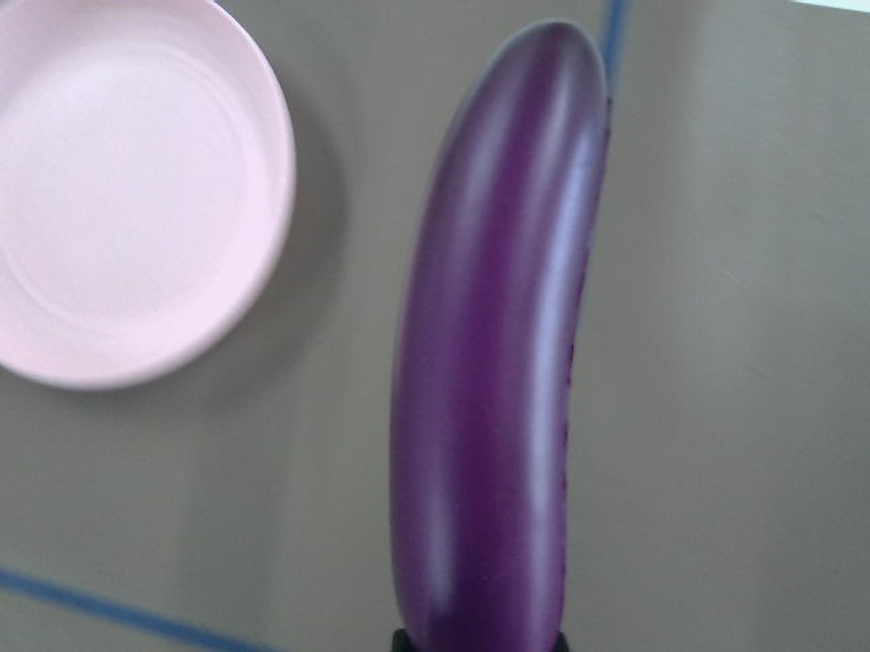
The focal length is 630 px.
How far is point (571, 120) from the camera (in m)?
0.132
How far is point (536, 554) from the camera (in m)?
0.113
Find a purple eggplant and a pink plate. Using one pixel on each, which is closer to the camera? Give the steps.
Purple eggplant: at (487, 329), depth ≈ 11.7 cm
Pink plate: at (150, 155), depth ≈ 34.5 cm
Compare the depths: 11.7 < 34.5
Closer: purple eggplant
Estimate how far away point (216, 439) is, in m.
0.332
